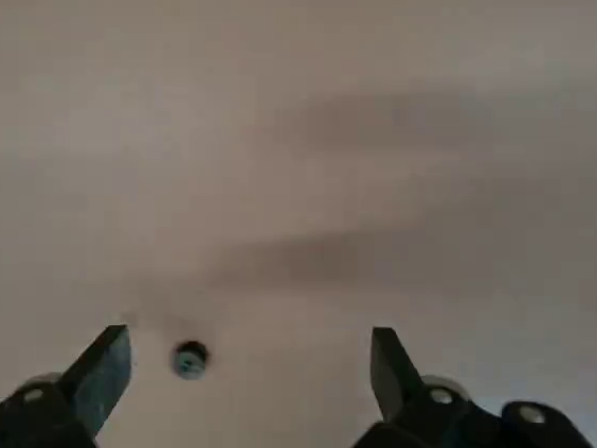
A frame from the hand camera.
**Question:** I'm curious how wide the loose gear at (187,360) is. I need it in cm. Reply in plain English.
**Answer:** A grasp on the loose gear at (187,360) requires a jaw opening of about 2.2 centimeters.

